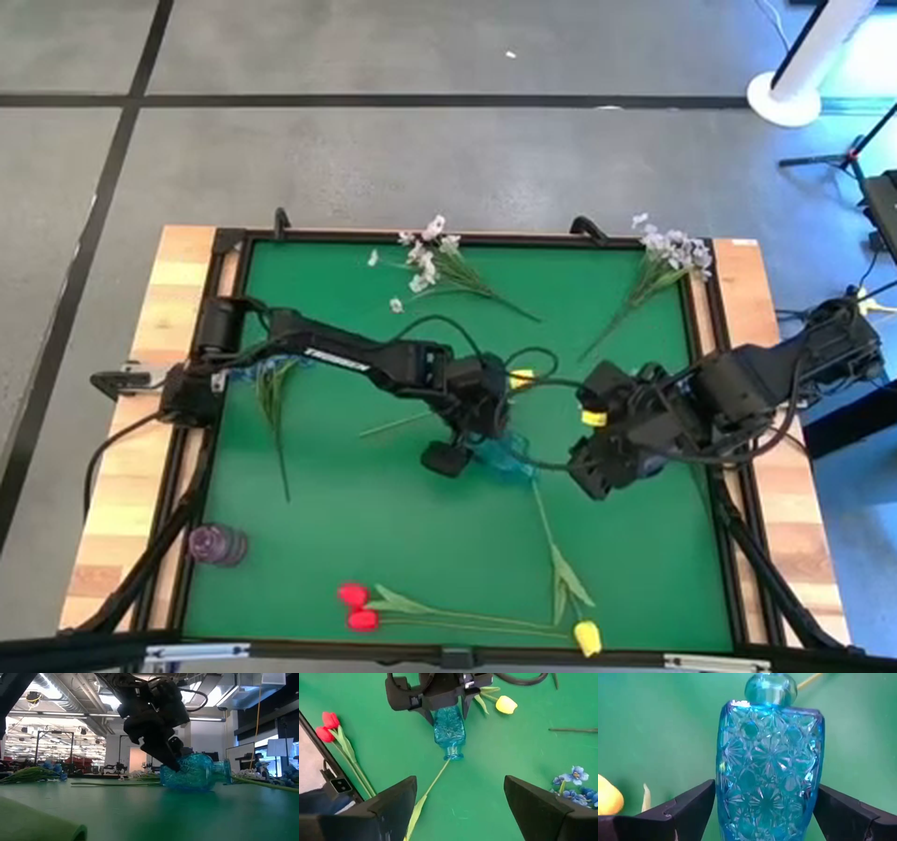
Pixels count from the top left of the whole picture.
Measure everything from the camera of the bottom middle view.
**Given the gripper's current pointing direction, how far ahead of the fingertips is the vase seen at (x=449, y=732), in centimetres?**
About 24.9cm.

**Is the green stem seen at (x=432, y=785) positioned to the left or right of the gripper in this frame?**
Left.

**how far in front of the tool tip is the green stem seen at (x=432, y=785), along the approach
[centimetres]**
About 24.3cm.

